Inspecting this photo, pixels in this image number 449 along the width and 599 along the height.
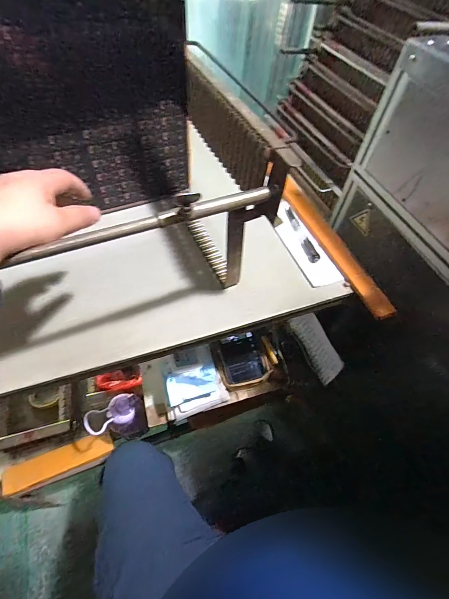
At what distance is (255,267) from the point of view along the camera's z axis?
50.6 centimetres

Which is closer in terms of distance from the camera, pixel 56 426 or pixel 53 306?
pixel 53 306

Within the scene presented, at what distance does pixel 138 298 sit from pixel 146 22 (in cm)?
36.6

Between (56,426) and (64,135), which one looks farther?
(56,426)

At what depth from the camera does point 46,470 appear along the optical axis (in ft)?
2.513

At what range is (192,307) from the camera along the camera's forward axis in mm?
488

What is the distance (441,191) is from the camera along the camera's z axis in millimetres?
399

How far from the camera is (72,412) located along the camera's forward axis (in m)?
0.808

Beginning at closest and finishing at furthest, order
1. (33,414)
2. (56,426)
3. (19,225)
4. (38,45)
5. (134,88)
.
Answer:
1. (19,225)
2. (38,45)
3. (134,88)
4. (56,426)
5. (33,414)

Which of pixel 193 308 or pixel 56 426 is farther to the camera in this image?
pixel 56 426

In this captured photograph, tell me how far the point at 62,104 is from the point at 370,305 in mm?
525

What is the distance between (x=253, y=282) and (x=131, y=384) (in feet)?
1.560

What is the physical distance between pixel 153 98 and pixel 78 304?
330mm

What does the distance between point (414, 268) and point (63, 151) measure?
57.4 cm

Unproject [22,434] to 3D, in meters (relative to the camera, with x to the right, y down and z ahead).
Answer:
(-0.505, 0.336, 0.760)

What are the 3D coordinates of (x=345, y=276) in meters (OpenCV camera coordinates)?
(0.198, -0.037, 0.495)

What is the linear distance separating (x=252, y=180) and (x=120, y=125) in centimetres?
25.1

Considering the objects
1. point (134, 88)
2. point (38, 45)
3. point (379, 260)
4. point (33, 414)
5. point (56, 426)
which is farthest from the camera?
point (33, 414)

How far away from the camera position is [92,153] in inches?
18.70

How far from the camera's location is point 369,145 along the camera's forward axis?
501 mm

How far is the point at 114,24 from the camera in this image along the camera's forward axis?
37.8 cm

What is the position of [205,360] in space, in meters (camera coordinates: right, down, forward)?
(-0.037, 0.120, 0.602)

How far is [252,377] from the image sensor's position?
609mm
